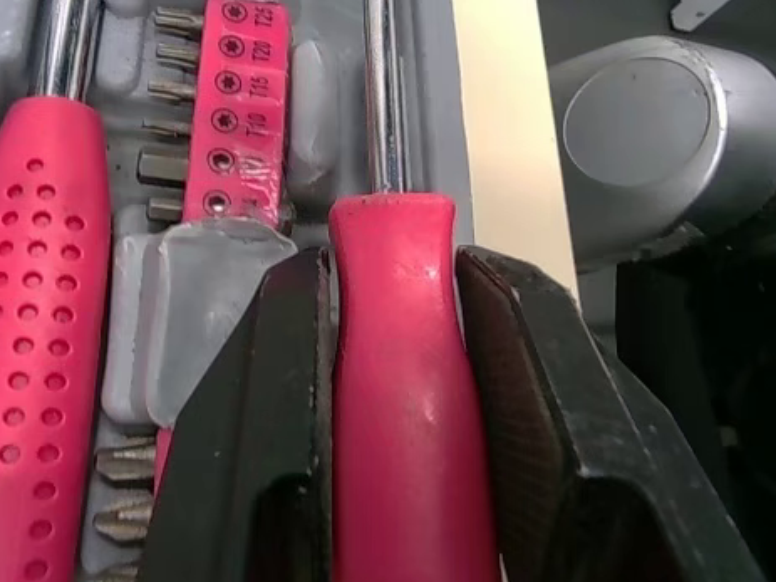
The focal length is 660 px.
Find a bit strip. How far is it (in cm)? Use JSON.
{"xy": [238, 104], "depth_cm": 11.3}
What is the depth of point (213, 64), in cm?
11.5
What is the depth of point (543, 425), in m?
0.061
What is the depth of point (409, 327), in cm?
8.1
